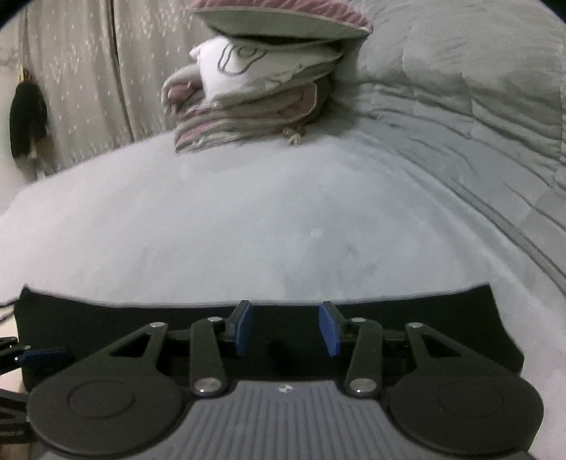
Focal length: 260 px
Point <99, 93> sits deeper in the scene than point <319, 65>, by 44.3 in.
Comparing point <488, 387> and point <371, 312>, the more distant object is point <371, 312>.
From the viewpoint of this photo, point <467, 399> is 1.7 in away.
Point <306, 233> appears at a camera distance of 11.2 in.
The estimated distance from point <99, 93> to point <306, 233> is 104.7 in.
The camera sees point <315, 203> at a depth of 13.1 in.
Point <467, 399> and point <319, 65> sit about 29.5 in from each other.
